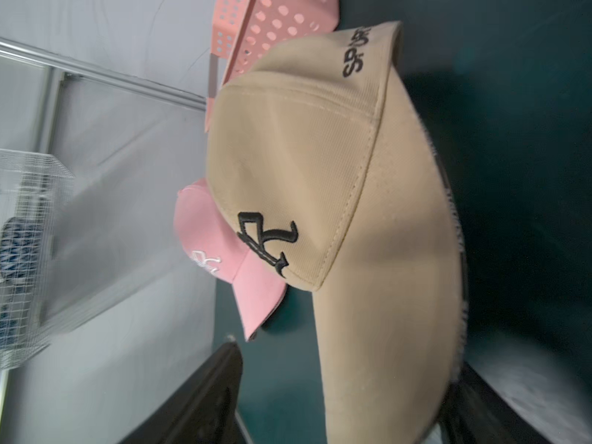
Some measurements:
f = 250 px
(1) Side of the black logo stitching at x=352, y=57 with respect to the end effector: left or right? Tell me briefly.
Solution: For the black logo stitching at x=352, y=57, it's right.
(2) Straight-line distance, gripper fingertips to the baseball cap at x=211, y=242? [inches] Tell me briefly.
Solution: The fingertips are 10.8 in from the baseball cap at x=211, y=242.
(3) How far forward until the jaws are level with the black logo stitching at x=352, y=57? [inches] Tell me briefly.
Solution: It's 3.3 in.
(4) How far is the black logo stitching at x=352, y=57 from the tool's pointing line, up or down, in the wrist camera image? [inches] Tell me briefly.
Solution: It's 3.9 in up.
